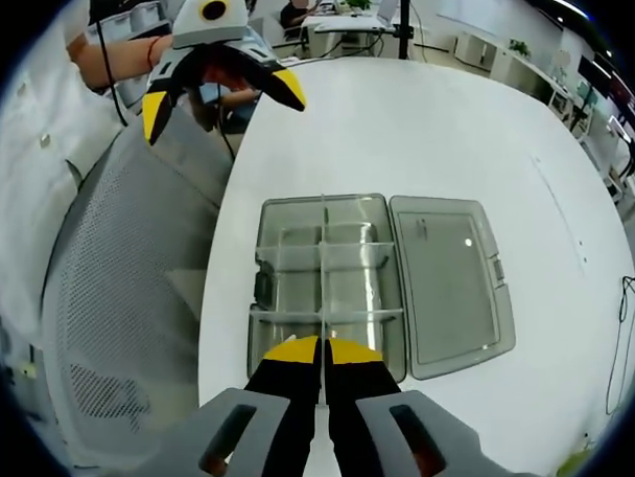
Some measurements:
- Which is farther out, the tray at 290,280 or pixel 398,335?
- the tray at 290,280
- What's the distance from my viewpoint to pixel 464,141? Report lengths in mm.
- 289 mm
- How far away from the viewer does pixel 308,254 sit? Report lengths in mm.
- 185 mm
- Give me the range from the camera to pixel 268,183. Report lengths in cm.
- 27.8 cm
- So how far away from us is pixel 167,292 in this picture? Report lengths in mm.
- 205 mm
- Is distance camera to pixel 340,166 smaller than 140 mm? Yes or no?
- no
